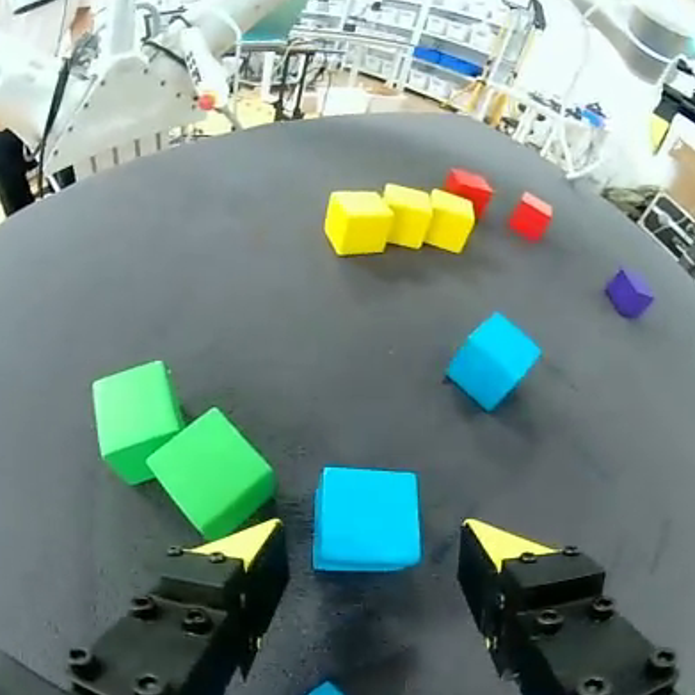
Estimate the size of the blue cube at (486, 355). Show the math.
Real size ~ 3.0 cm
Edge pixels: (468, 339), (518, 384)
Apparent size = sqrt((518 - 468)**2 + (384 - 339)**2) = 67 px
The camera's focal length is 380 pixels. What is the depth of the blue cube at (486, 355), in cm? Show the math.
Depth = focal length * real size / apparent size = 380 * 3.0 / 67 = 17.0 cm
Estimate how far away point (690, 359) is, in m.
0.29
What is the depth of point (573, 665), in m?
0.05
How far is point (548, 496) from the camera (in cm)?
16.4
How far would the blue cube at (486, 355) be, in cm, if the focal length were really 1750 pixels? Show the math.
Depth = focal length * real size / apparent size = 1750 * 3.0 / 67 = 78.4 cm
